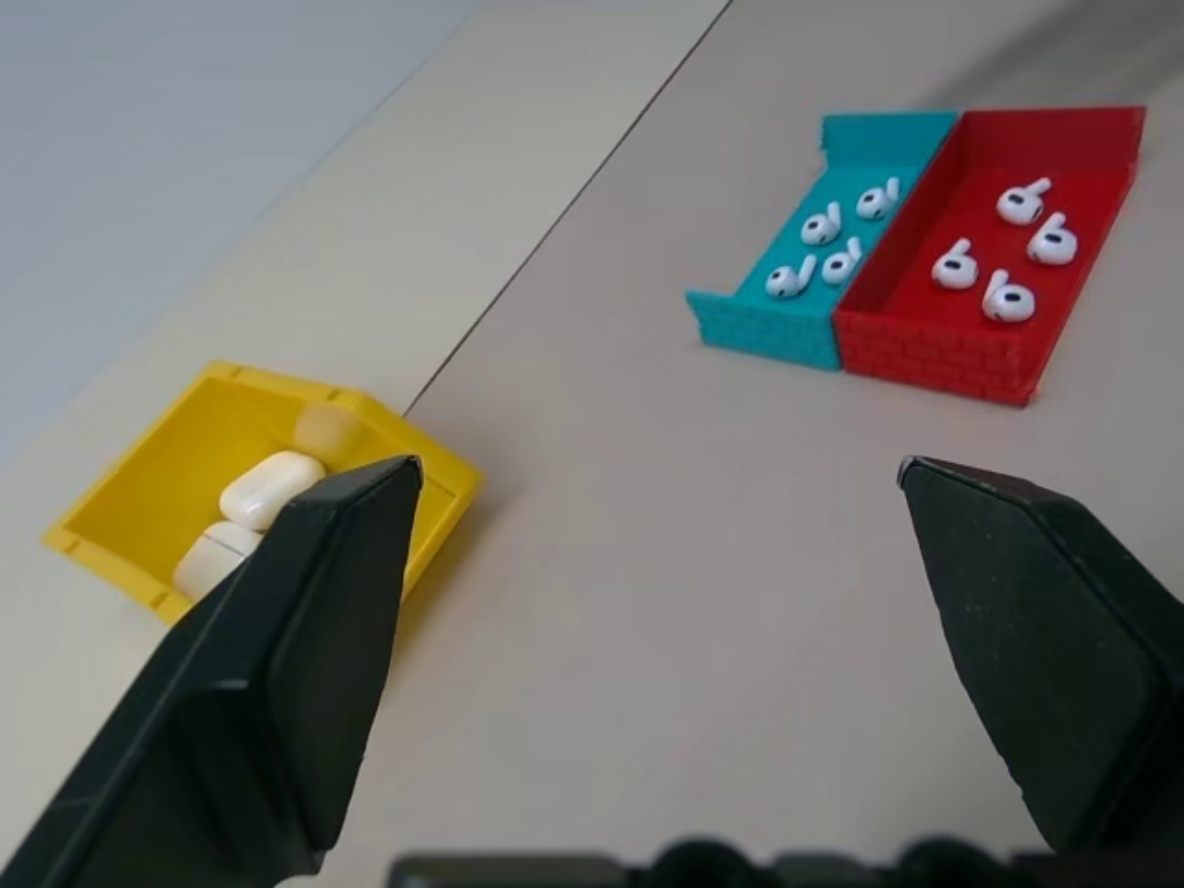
Suppose the lens faces north horizontally: is the red tray at (x=914, y=332) more to the east or west of the image centre?

east

Taking x to grow rightward, would the offset dx = x_object - x_centre for the tiny white earbud at (x=1022, y=204) be positive or negative?

positive

For someone being photographed and looking back at this camera, is the red tray at (x=914, y=332) on their left or right?

left

